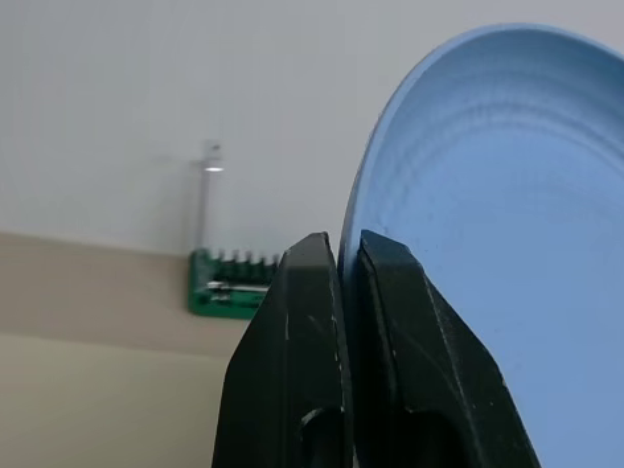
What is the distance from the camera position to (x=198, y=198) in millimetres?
620

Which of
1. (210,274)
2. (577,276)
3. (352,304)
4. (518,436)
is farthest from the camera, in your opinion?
(210,274)

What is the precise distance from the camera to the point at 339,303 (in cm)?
7.3

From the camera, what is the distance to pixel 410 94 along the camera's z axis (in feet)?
0.431

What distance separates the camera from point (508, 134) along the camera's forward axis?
160 millimetres

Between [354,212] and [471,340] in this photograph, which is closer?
[471,340]

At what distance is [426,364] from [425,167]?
0.267ft

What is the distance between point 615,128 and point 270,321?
0.165 m

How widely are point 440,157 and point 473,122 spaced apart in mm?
19

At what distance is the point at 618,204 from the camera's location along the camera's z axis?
182mm

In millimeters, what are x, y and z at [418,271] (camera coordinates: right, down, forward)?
(16, 6, 79)

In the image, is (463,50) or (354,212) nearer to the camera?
(354,212)

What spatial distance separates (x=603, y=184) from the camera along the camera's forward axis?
18.0 centimetres

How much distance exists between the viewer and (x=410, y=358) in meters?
0.066

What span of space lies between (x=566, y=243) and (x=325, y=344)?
0.410 ft

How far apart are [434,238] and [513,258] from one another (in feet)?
0.098

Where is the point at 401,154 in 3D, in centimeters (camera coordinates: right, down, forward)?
(2.3, -2.0, 13.3)

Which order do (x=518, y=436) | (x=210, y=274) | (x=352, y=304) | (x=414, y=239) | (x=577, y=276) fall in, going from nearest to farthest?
(x=518, y=436) → (x=352, y=304) → (x=414, y=239) → (x=577, y=276) → (x=210, y=274)

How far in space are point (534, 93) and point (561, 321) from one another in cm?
7.1

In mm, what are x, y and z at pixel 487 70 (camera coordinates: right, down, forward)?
(51, -48, 152)

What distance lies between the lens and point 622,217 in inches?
7.13

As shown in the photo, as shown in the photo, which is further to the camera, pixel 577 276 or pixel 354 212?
pixel 577 276

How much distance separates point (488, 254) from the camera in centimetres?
14.6
